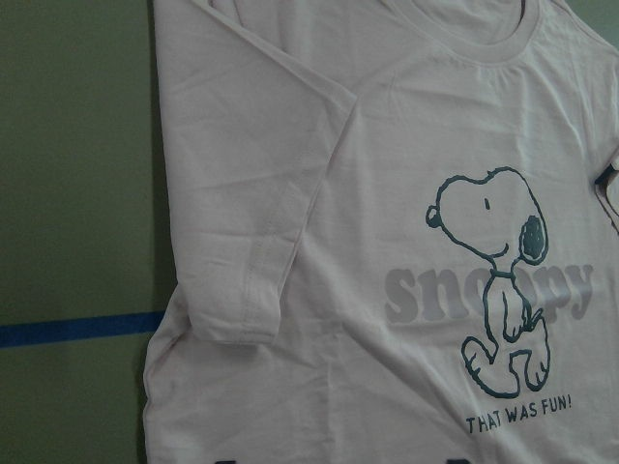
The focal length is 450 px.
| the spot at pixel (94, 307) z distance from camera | 22.0 centimeters. |
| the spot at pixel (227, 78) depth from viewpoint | 26.9 centimeters. |
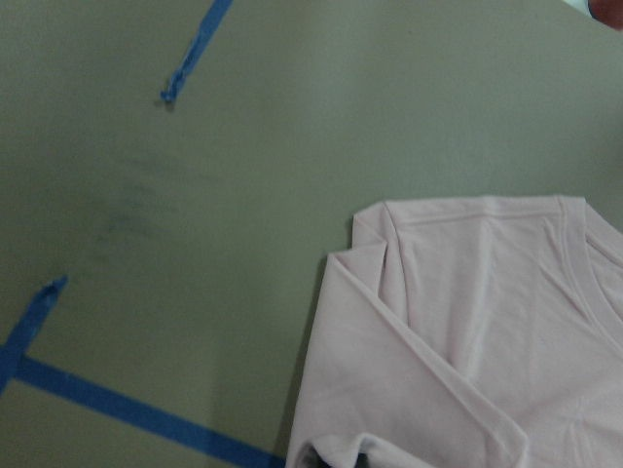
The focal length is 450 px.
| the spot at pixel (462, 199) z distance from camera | 29.3 centimeters. |
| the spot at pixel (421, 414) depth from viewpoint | 23.5 centimeters. |
